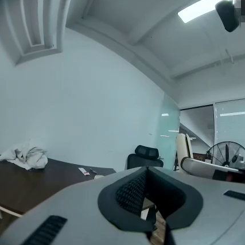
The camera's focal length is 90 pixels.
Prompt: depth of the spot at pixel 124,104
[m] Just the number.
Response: 1.49

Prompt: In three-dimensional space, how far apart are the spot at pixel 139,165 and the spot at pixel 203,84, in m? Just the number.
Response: 2.94

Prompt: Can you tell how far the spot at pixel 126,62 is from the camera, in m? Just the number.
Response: 1.60

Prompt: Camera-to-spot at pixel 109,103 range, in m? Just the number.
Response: 1.38

